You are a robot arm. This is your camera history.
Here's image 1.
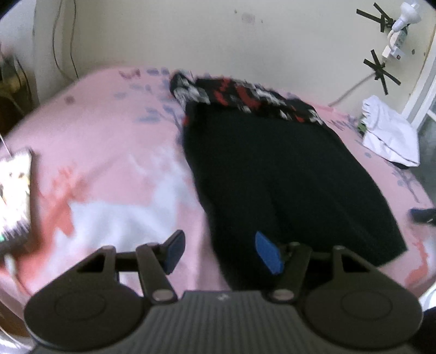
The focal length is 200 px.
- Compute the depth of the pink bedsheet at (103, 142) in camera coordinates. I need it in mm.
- about 240 mm
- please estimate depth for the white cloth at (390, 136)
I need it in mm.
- about 440 mm
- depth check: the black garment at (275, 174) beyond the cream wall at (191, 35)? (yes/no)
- no
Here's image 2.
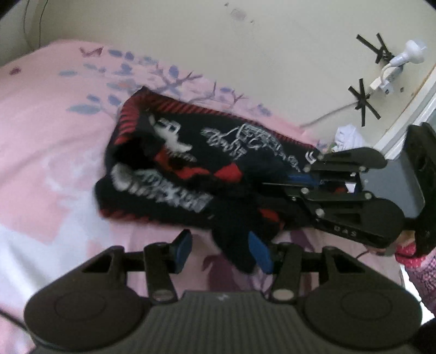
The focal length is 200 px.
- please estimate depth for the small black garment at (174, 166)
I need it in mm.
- about 189 mm
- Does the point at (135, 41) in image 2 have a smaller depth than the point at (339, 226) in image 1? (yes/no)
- no
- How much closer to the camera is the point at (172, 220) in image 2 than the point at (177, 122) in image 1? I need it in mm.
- 151 mm
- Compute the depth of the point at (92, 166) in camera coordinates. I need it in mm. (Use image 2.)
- about 148 mm
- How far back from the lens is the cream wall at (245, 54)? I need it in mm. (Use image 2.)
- about 433 mm
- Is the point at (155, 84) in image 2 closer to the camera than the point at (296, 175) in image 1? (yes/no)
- no
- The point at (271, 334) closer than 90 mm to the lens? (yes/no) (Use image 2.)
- yes
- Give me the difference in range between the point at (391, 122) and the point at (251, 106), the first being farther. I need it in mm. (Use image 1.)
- about 81 mm
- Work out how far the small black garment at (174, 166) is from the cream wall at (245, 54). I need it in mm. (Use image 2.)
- about 411 mm
